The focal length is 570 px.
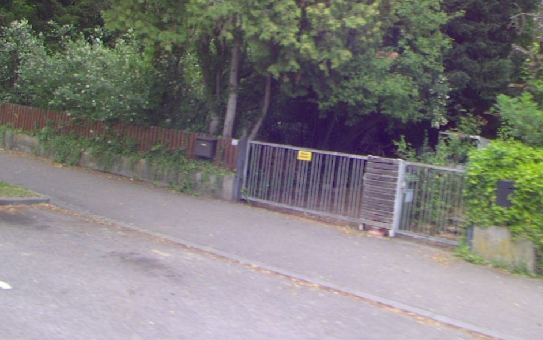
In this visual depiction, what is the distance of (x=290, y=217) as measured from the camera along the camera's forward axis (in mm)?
9431

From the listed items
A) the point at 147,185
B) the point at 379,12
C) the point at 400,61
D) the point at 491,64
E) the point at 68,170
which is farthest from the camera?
the point at 491,64

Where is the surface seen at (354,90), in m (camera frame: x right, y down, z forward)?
(1.45, -1.31, 9.67)

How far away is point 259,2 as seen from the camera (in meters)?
8.71

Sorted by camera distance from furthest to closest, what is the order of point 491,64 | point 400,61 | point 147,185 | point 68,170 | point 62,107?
point 491,64 → point 62,107 → point 68,170 → point 147,185 → point 400,61

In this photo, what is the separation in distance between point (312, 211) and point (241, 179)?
5.11 feet

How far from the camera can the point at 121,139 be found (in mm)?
12122

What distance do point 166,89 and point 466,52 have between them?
27.7ft

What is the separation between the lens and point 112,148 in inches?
480

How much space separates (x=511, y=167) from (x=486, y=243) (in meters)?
1.06

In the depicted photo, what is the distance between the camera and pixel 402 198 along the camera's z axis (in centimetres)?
852

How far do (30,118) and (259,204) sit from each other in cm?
667

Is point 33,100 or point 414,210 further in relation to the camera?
point 33,100

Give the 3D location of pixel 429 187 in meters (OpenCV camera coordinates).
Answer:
(2.77, 0.30, 9.79)

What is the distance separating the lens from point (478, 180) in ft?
25.1

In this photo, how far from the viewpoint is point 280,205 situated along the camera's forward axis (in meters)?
9.92

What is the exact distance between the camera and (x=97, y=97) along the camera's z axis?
13.0 metres

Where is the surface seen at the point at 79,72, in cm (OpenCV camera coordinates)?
(-428, -212, 1317)

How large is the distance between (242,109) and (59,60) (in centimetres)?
570

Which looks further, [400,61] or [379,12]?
[400,61]

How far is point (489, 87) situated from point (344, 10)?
789 cm

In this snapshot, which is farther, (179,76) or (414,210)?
(179,76)

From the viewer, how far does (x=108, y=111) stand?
12.1m
